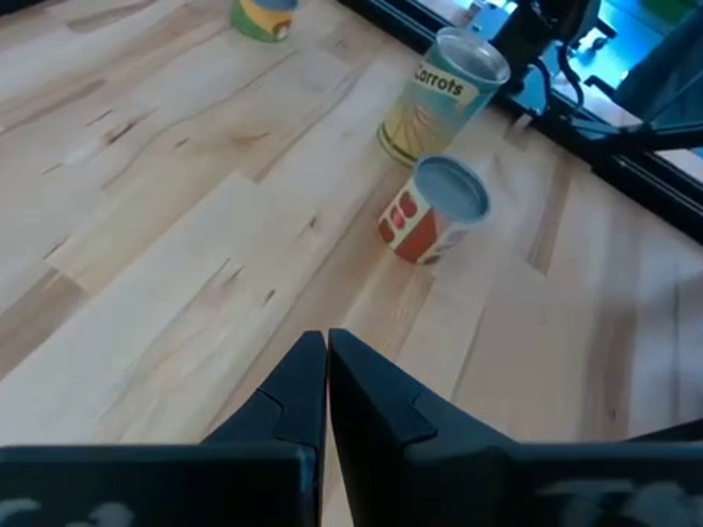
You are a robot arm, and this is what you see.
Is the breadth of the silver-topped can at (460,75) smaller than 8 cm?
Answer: Yes
